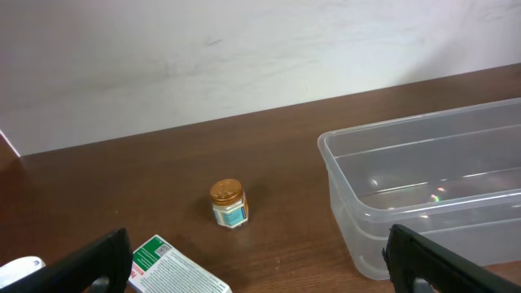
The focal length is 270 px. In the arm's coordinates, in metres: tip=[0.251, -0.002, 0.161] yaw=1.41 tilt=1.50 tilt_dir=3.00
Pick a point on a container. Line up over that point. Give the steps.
Container: pixel (226, 192)
Spot straight below the gripper: below the image
Error right in the image ≈ -0.060 m
Error up in the image ≈ 0.178 m
Image right, in the arm's axes = (cos(yaw), sin(yaw)) = (cos(1.41), sin(1.41)) = (0.160, 0.987)
Image up, in the arm's axes = (-sin(yaw), cos(yaw)) = (-0.987, 0.160)
Move = error right · image right + error up · image up = -0.060 · (0.160, 0.987) + 0.178 · (-0.987, 0.160) = (-0.185, -0.031) m
Target = tip + move = (0.251, -0.002) + (-0.185, -0.031) = (0.066, -0.033) m
Length of the move = √((-0.185)² + (-0.031)²) = 0.188 m
Already lined up (within 0.02 m)? 0.188 ≥ 0.02, so no
